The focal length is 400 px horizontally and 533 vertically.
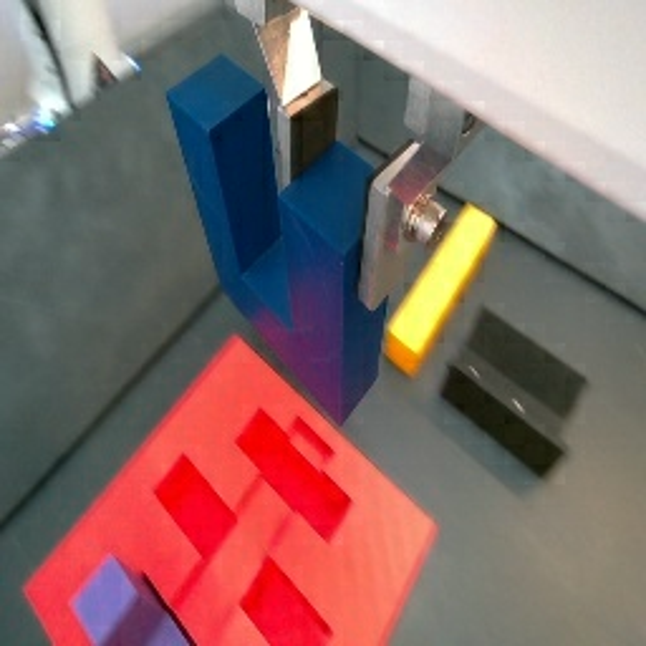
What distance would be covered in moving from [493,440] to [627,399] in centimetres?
16.1

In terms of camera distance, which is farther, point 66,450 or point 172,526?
point 66,450

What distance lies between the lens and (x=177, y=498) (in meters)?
0.363

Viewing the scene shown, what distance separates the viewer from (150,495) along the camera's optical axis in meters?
0.331

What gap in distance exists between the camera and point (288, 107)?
13.5 cm

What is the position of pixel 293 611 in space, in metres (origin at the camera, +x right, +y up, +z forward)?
(-0.018, -0.180, 0.329)

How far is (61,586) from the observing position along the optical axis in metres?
0.299

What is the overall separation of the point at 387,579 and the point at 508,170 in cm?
44.4

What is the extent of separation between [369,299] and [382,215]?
0.032 m

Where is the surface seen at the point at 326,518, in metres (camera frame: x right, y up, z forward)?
(0.010, -0.123, 0.336)

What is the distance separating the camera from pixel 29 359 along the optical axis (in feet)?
1.253

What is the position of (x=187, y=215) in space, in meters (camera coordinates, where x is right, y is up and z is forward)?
(-0.154, 0.100, 0.476)

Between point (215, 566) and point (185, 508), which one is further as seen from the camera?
point (185, 508)

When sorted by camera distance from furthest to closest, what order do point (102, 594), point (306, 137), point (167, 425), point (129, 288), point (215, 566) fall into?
point (129, 288) → point (167, 425) → point (215, 566) → point (102, 594) → point (306, 137)

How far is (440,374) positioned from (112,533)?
1.125 feet

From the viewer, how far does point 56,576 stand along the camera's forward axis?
0.302 meters

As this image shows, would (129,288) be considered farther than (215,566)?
Yes

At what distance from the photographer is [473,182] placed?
564mm

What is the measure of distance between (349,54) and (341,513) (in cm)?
53.0

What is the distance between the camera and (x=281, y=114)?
135 millimetres

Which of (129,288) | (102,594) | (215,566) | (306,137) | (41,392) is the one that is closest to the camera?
(306,137)

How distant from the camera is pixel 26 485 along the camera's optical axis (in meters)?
0.381

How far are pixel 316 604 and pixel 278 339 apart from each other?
0.557 ft
